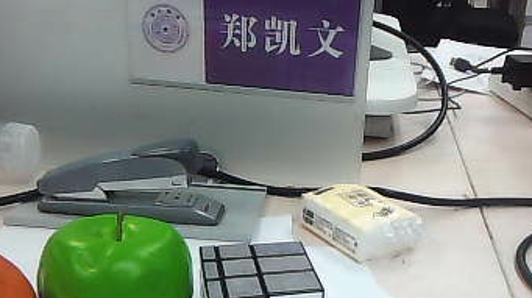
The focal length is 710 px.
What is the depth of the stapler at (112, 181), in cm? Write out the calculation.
Physical size ≈ 11.2 cm
Opposite edges: (38, 181), (189, 181)
Apparent size = 189 − 38 = 151 px
Depth = focal length × physical size / apparent size = 710 × 11.2 / 151 = 52.7 cm
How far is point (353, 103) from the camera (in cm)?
57.4
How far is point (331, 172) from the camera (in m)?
0.605
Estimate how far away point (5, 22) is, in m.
0.560
